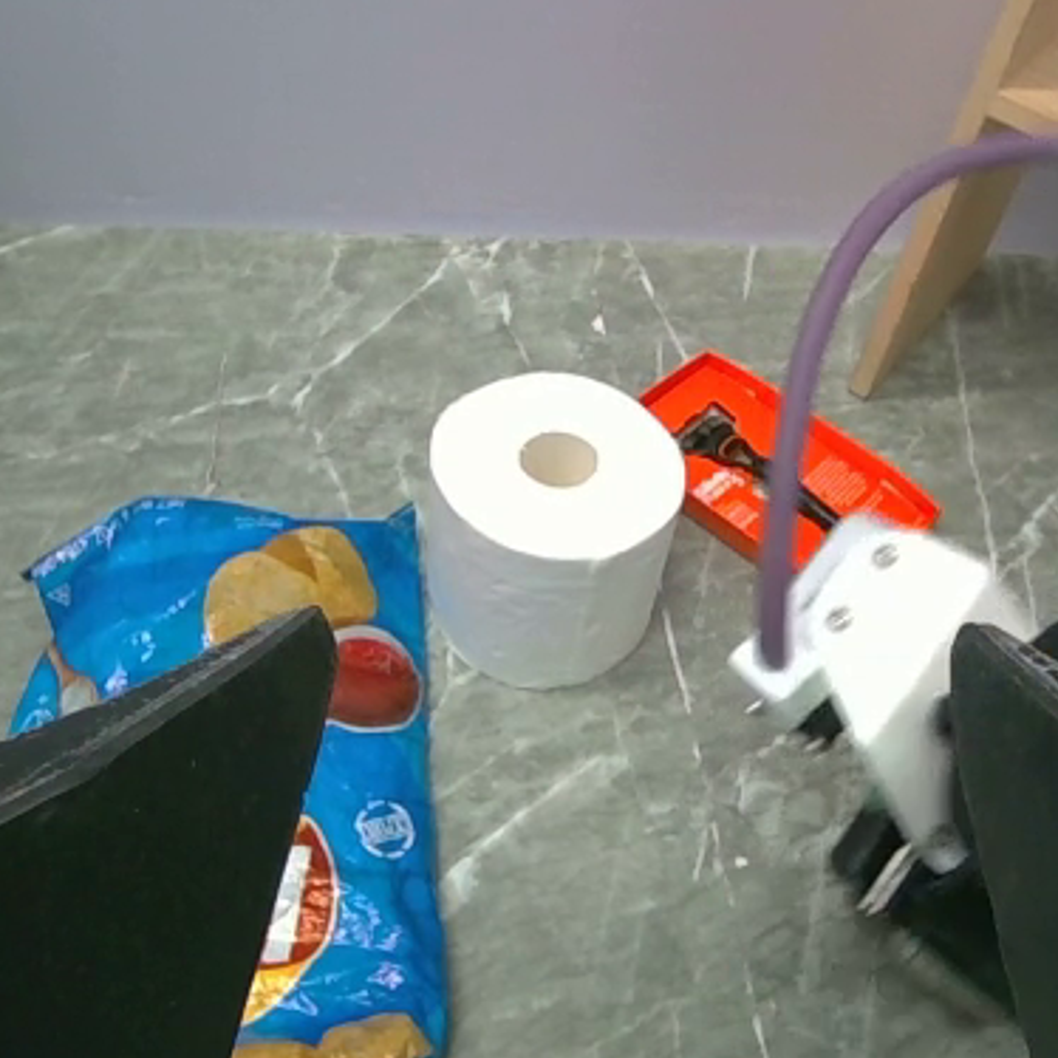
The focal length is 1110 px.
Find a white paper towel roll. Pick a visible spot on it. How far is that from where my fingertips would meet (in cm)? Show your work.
Where the fingertips would meet: at (636, 645), depth ≈ 14.9 cm
White paper towel roll: at (550, 513), depth ≈ 46.4 cm
Ahead = object depth - fingertip depth = 46.4 - 14.9 = 31.5 cm
Right of the fingertips ≈ -4.9 cm
Down from the fingertips ≈ -1.8 cm
Total distance = sqrt(ahead^2 + right^2 + down^2) = sqrt(31.5^2 + (-4.9)^2 + (-1.8)^2) = 31.9 cm
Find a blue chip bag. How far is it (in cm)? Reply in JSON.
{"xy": [171, 575], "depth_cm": 47.2}
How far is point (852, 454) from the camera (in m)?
0.642
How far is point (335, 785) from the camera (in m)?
0.443
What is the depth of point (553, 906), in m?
0.458
